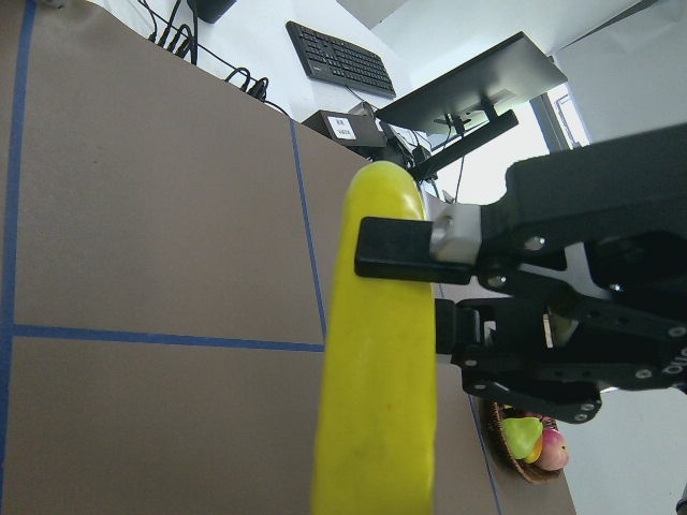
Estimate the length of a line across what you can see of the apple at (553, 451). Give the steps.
Actual size ≈ 7.8 cm
Edge pixels: (549, 470), (558, 432)
Apparent size = √((558 - 549)² + (470 - 432)²) = 39 px
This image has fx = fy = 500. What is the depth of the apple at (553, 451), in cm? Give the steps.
Depth = focal length · actual size / apparent size = 500 · 7.8 / 39 = 100.0 cm
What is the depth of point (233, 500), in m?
0.50
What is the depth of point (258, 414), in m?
0.56
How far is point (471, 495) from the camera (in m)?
0.85
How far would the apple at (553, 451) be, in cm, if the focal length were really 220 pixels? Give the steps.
Depth = focal length · actual size / apparent size = 220 · 7.8 / 39 = 44.0 cm
